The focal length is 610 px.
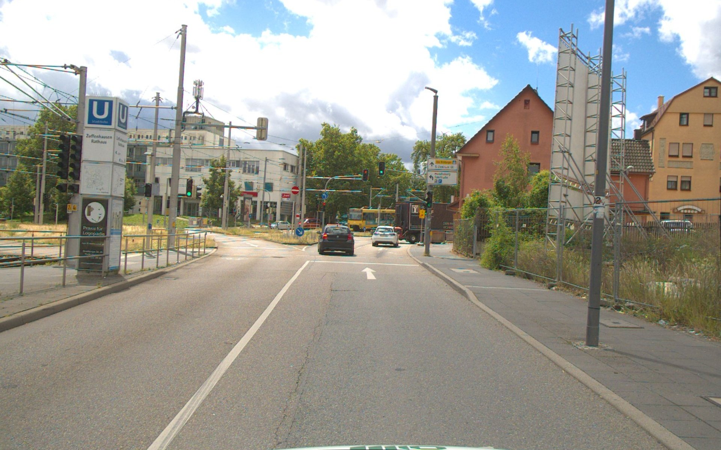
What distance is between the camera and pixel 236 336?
795 cm

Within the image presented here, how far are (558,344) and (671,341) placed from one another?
1.77 metres

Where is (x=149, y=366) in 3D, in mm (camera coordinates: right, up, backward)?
(-2240, -1435, -6262)

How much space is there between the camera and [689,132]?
6049 centimetres

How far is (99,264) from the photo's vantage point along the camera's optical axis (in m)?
14.2

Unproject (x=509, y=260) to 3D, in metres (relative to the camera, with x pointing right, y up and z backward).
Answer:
(4.82, -1.24, -20.48)

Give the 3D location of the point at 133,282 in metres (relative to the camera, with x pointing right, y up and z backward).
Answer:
(-5.16, -1.29, -13.42)

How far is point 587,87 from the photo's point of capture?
2184 centimetres

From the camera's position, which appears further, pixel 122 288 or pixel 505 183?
pixel 505 183

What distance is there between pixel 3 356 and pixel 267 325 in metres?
3.41

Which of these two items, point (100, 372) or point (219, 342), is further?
point (219, 342)

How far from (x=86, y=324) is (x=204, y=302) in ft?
8.70

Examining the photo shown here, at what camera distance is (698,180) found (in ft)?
198

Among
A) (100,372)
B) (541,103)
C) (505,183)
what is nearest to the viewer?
(100,372)

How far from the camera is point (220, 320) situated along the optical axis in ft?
30.2

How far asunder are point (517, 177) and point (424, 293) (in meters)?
25.2

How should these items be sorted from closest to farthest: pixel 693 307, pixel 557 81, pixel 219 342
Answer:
pixel 219 342 < pixel 693 307 < pixel 557 81

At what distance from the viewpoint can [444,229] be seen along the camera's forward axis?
184 feet

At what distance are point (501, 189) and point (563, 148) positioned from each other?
1697 cm

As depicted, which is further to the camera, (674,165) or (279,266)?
(674,165)

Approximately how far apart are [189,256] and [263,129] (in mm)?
7769

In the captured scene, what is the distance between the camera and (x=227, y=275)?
16.6 m

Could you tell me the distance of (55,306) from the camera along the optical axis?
30.8ft
